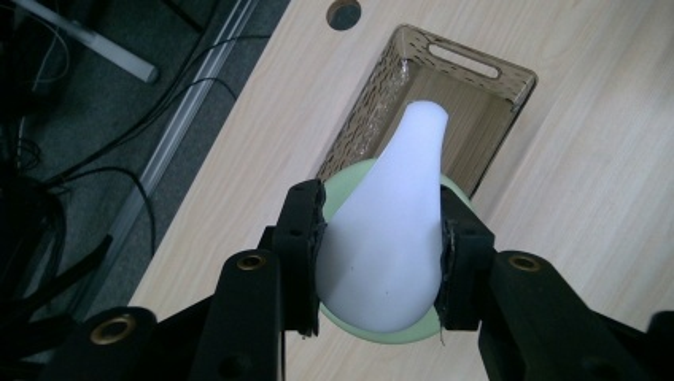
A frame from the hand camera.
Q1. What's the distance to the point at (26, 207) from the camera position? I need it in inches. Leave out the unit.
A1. 49.8

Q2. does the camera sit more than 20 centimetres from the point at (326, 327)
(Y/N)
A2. Y

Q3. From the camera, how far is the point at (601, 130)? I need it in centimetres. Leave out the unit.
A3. 37.6

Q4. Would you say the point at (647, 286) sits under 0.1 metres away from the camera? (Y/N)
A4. N

